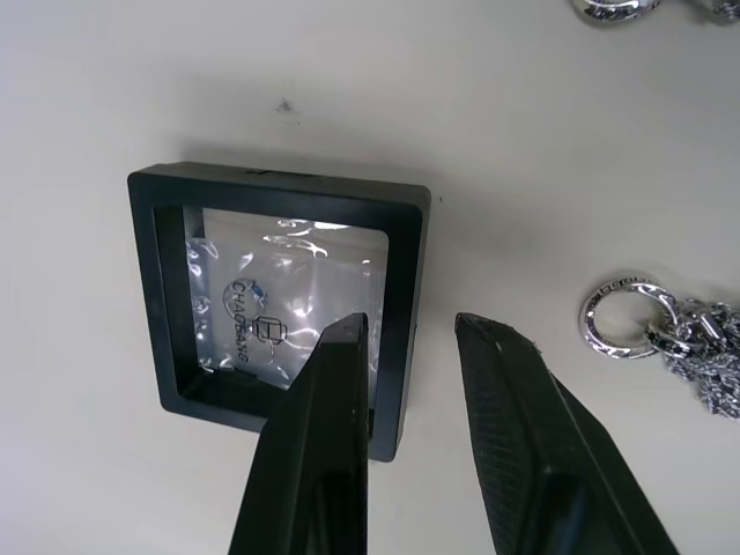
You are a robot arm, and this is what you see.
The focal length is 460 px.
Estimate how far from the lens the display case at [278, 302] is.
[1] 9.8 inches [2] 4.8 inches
2

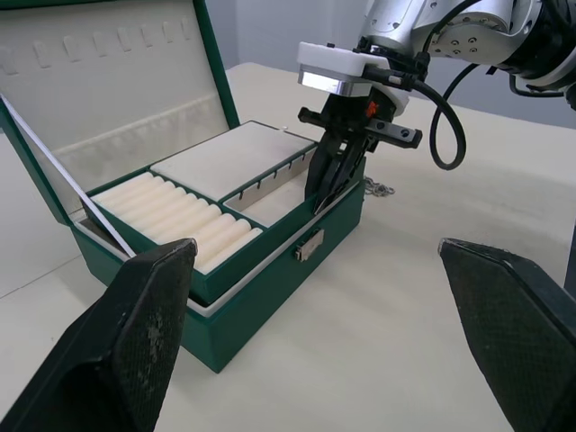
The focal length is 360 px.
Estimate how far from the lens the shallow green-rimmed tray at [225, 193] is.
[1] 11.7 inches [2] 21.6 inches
1

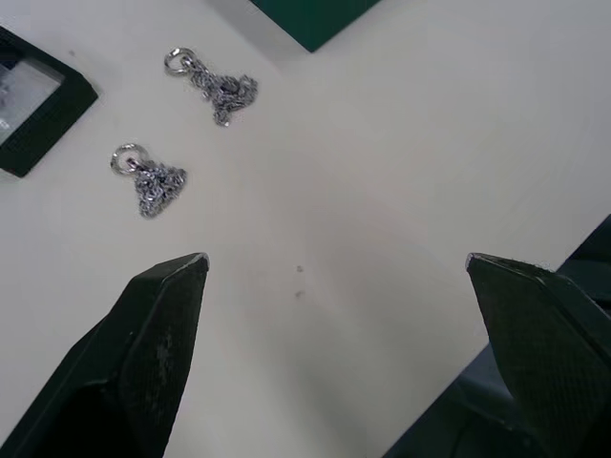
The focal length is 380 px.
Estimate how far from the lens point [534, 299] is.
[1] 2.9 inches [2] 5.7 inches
1

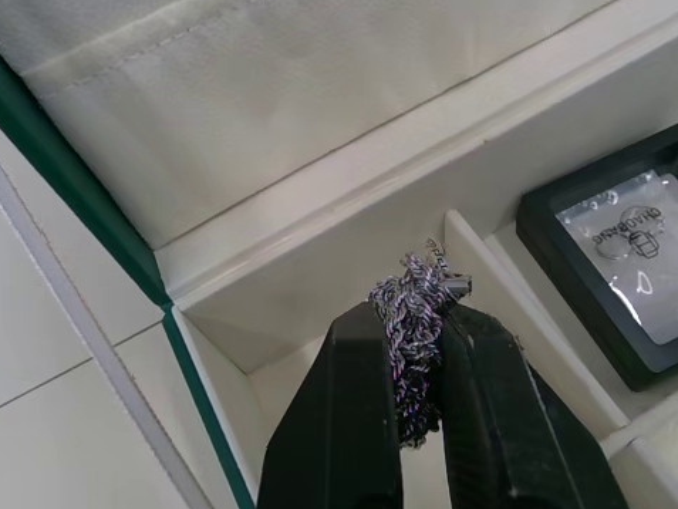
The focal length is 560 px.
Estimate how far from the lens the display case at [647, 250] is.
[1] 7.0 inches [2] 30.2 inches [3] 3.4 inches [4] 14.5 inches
1

